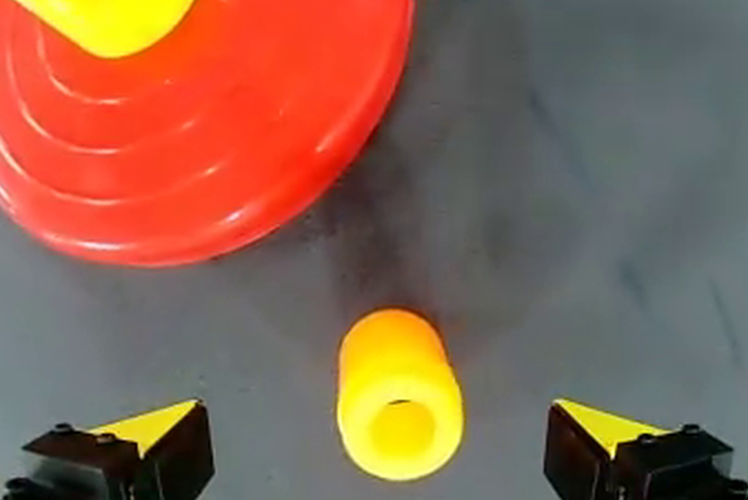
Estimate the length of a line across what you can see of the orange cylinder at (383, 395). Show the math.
Physical span ≈ 2.6 cm
Edges: (338, 395), (460, 395)
Span in pixels = 460 − 338 = 122 px
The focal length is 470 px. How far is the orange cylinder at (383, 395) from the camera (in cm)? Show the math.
Distance = focal length × physical span ÷ span in pixels = 470 × 2.6 ÷ 122 = 10.0 cm
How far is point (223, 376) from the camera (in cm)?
14.1
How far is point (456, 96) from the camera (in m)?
0.141
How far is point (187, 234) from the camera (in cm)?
11.9
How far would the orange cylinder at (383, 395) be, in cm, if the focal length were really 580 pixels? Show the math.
Distance = focal length × physical span ÷ span in pixels = 580 × 2.6 ÷ 122 = 12.4 cm
